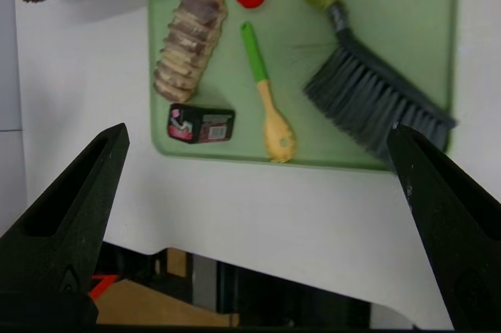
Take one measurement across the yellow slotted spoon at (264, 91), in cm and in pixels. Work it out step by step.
Actual span ≈ 17.7 cm
Endpoints: (245, 22), (285, 161)
Span in pixels = √((285 - 245)² + (161 - 22)²) = 145 px
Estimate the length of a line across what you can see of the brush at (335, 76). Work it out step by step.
Actual span ≈ 7.0 cm
Endpoints: (309, 99), (367, 48)
Span in pixels = √((367 - 309)² + (99 - 48)²) = 77 px
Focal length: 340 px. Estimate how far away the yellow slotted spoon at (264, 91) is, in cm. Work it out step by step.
Distance = focal length × actual span / span in pixels = 340 × 17.7 / 145 = 41.5 cm
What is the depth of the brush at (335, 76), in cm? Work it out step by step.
Distance = focal length × actual span / span in pixels = 340 × 7.0 / 77 = 30.9 cm
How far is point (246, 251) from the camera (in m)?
0.445
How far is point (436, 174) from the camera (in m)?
0.090
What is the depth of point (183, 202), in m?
0.500
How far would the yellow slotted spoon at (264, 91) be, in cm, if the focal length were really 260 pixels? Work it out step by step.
Distance = focal length × actual span / span in pixels = 260 × 17.7 / 145 = 31.7 cm
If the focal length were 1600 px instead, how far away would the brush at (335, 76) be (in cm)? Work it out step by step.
Distance = focal length × actual span / span in pixels = 1600 × 7.0 / 77 = 145.5 cm
